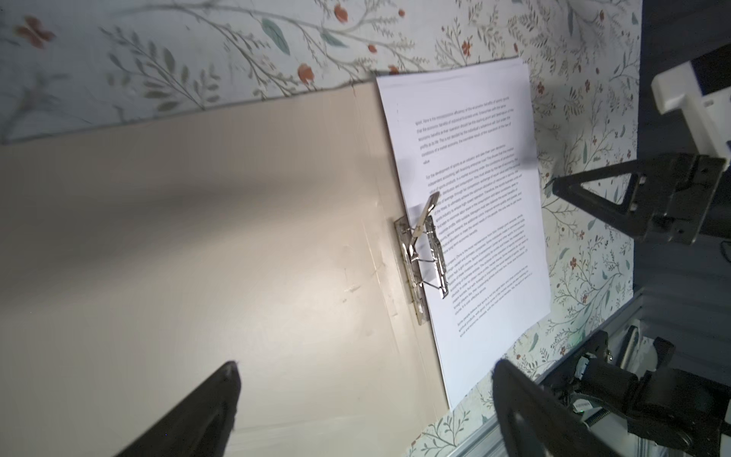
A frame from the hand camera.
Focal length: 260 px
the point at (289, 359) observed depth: 7.4 in.
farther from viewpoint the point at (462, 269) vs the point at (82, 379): The point at (462, 269).
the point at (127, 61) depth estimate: 5.3 in.
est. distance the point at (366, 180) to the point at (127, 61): 6.0 in.
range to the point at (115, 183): 5.3 in.
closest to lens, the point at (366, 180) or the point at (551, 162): The point at (366, 180).
